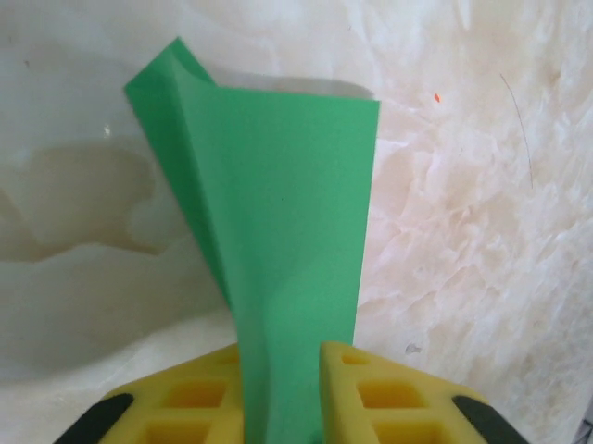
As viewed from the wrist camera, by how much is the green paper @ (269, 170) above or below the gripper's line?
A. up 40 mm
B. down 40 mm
A
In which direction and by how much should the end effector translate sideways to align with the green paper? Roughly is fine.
Left 7 mm
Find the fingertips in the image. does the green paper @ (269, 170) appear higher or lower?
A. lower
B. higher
B
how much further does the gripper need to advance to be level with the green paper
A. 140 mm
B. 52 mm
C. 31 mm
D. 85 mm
C
